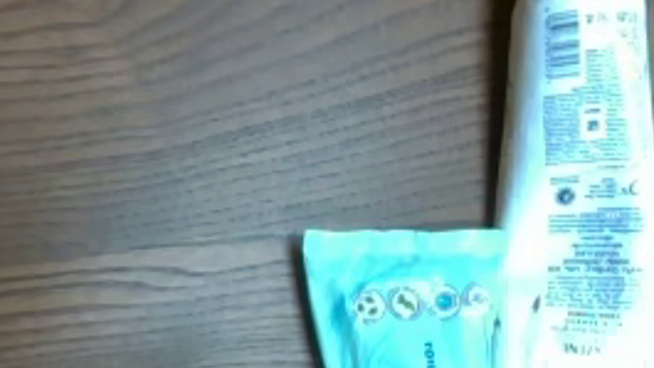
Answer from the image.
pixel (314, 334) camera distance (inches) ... 13.4
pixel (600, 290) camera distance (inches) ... 13.3
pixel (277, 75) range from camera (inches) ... 13.9
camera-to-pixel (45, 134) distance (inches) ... 12.7
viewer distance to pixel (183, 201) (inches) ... 13.1
